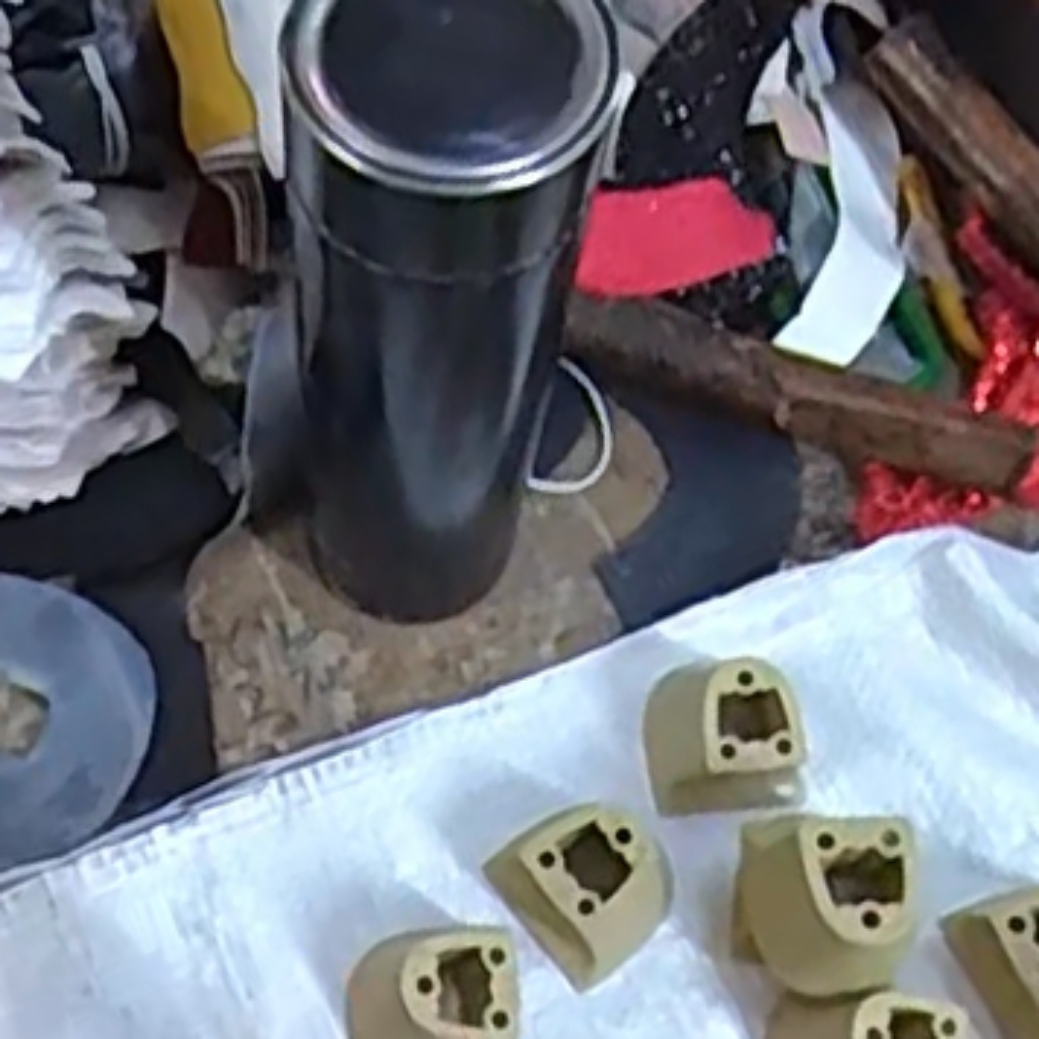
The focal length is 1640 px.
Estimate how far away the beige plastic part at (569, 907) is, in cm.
44.4
